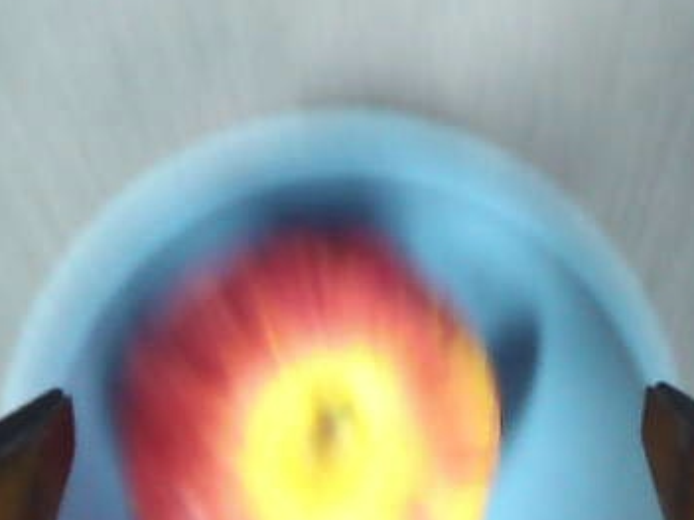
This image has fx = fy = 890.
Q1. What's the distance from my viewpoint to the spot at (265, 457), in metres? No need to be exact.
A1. Estimated at 0.16 metres.

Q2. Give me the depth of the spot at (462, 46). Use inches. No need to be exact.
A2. 9 inches from the camera.

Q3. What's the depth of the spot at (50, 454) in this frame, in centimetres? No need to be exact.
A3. It's roughly 12 centimetres from the lens.

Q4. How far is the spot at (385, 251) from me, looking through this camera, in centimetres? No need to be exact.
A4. Approximately 18 centimetres.

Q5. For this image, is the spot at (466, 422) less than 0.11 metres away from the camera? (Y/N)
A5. N

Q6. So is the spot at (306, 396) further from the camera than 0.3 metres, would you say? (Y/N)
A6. N

